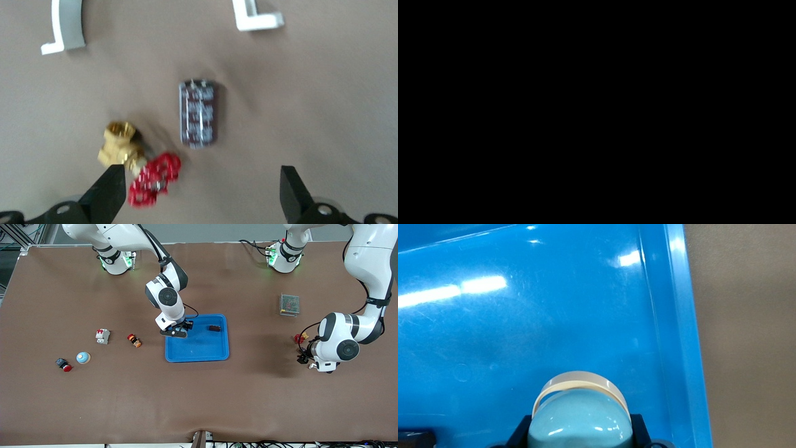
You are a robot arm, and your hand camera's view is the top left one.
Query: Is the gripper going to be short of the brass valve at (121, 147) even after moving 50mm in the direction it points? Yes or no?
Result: yes
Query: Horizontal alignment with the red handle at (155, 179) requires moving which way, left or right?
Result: left
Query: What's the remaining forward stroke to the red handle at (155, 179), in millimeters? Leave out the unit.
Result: 36
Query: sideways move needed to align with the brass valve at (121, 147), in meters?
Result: 0.074 left
